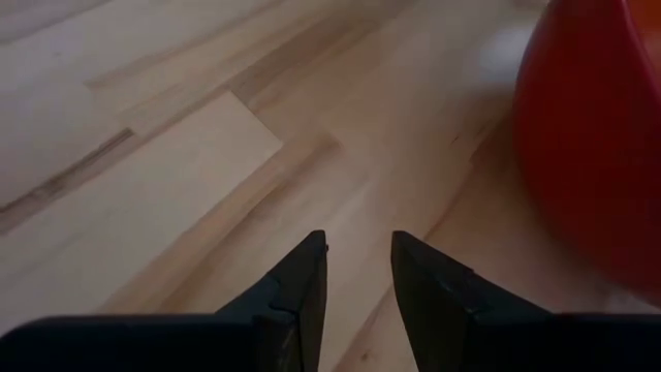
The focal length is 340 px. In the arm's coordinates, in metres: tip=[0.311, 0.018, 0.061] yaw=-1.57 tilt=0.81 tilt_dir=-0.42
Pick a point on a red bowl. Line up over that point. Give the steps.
Red bowl: at (589, 134)
Where the gripper would land: (305, 270)
Error right in the image ≈ 0.101 m
Error up in the image ≈ 0.052 m
Image right, in the arm's axes = (cos(yaw), sin(yaw)) = (cos(-1.57), sin(-1.57)) = (0.001, -1.000)
Image up, in the arm's axes = (-sin(yaw), cos(yaw)) = (1.000, 0.001)
Move = error right × image right + error up × image up = 0.101 × (0.001, -1.000) + 0.052 × (1.000, 0.001) = (0.052, -0.101) m
Target = tip + move = (0.311, 0.018) + (0.052, -0.101) = (0.363, -0.083) m
Distance to move = √(0.052² + (-0.101)²) = 0.114 m
Lined up to begin with (within 0.02 m)? 0.114 ≥ 0.02, so no
